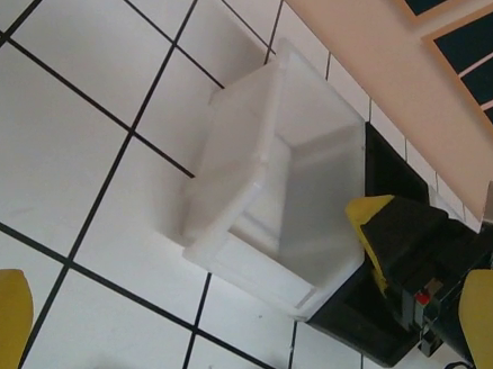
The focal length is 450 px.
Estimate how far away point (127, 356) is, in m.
0.256
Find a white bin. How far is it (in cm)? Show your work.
Pixel: (268, 227)
Opposite edges: (255, 294), (317, 73)
Span in the image = sqrt((317 - 255)^2 + (294 - 73)^2) = 230 px
True span ≈ 17.8 cm
Distance = focal length * true span / span in the image = 450 * 17.8 / 230 = 34.8 cm
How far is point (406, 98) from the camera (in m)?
0.638
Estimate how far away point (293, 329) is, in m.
0.362
